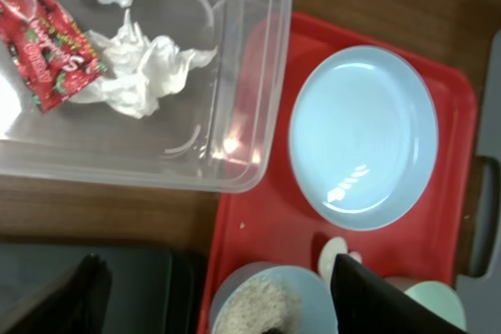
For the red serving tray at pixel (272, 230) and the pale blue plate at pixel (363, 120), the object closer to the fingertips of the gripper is the red serving tray.
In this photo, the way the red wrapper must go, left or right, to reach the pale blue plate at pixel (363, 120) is right.
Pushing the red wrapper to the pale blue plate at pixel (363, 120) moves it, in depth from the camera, farther
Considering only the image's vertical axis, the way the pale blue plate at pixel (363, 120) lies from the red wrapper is down.
